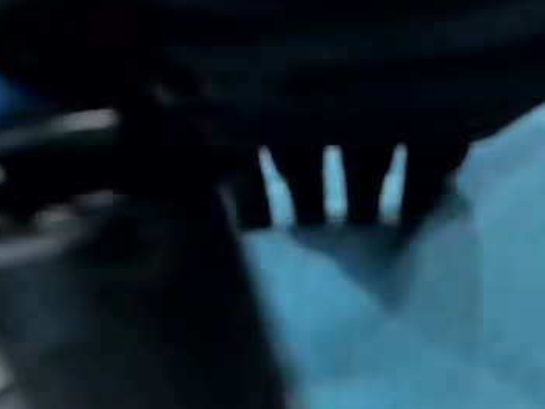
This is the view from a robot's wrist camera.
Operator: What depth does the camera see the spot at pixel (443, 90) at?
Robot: 0.052 meters.
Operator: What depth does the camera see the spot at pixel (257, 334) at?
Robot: 0.089 meters.
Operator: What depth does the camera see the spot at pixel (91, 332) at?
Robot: 0.071 meters.
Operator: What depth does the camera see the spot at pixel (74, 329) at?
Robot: 0.071 meters.
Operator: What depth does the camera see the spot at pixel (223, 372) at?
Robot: 0.084 meters.
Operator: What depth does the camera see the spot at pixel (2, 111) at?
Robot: 0.074 meters.
